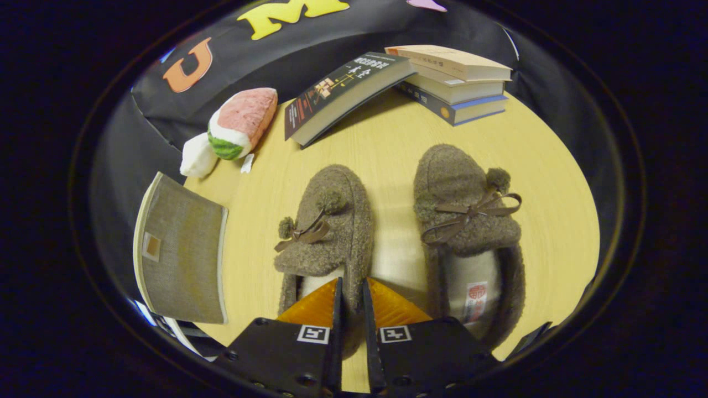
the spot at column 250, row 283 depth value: 0.19 m
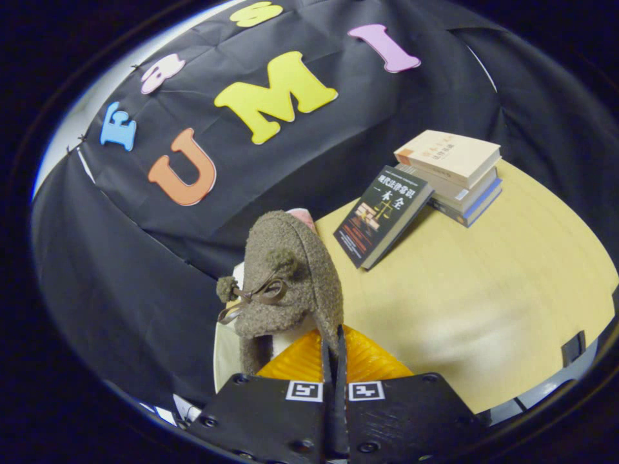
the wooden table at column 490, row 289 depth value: 0.26 m
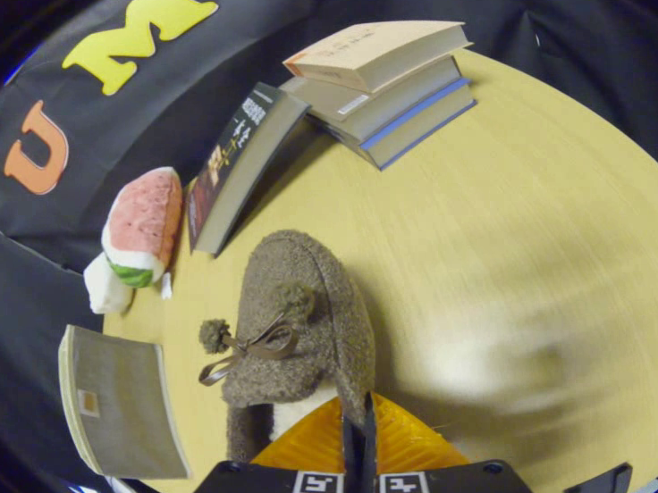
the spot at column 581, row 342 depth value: 0.13 m
